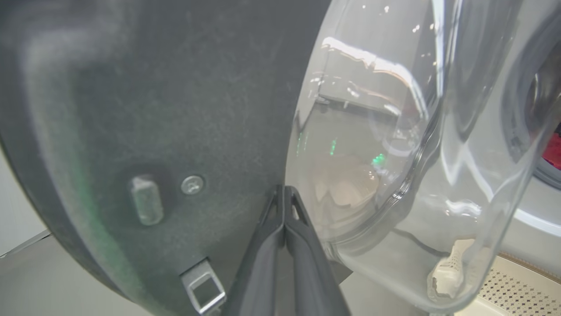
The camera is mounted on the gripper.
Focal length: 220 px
lens-to-point at [482, 298] distance (cm): 40.7
depth at the point at [504, 258] (cm): 35.9
Euclidean the point at [482, 298]–the point at [504, 258] (cm): 11.5
